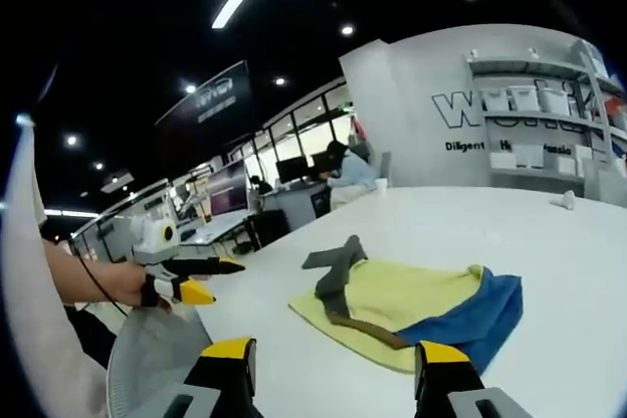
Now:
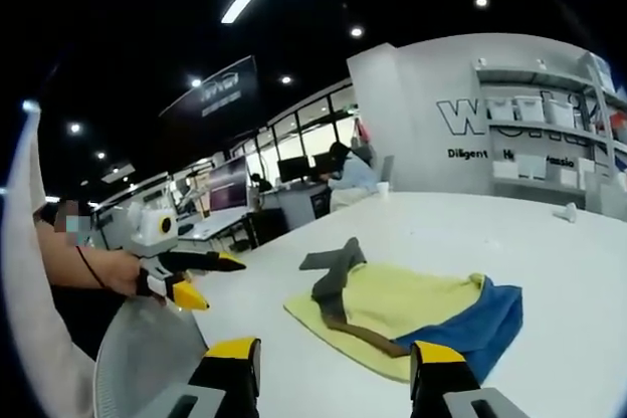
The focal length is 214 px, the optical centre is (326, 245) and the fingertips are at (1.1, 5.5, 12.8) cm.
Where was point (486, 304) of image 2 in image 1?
[486, 295]
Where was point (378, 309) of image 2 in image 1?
[380, 304]
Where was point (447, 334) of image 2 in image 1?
[448, 325]
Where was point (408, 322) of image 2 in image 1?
[409, 315]
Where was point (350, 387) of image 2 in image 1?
[355, 380]
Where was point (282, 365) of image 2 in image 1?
[288, 361]
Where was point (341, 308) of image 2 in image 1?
[344, 305]
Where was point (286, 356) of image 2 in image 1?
[292, 352]
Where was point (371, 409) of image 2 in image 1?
[375, 401]
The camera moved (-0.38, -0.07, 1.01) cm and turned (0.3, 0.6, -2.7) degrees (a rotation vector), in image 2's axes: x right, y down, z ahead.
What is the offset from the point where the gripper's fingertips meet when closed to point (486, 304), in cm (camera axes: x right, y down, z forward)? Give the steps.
Same point in image 1: (486, 295)
Lens distortion: too large to triangulate
Depth by eye ≈ 24.8 cm
Right of the camera ≈ 24.3 cm
Down from the camera ≈ 9.1 cm
From the fingertips = (right, down, depth) - fingertips = (24.3, 9.1, 24.8) - (1.1, 5.5, 12.8) = (23.2, 3.6, 12.0) cm
Would closing now pinch that exact spot? no
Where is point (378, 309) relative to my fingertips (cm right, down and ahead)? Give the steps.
Same point in image 1: (380, 304)
Lens distortion: small
Without the rotation = (380, 304) rotated by (-0.3, -0.6, 2.7) degrees = (375, 307)
Disparity in x = 375 - 378 = -3 px, too small to triangulate
Depth by eye ≈ 33.6 cm
Right of the camera ≈ 8.5 cm
Down from the camera ≈ 10.8 cm
From the fingertips = (right, down, depth) - fingertips = (8.5, 10.8, 33.6) - (1.1, 5.5, 12.8) = (7.4, 5.3, 20.8) cm
Would closing now pinch that exact spot? no
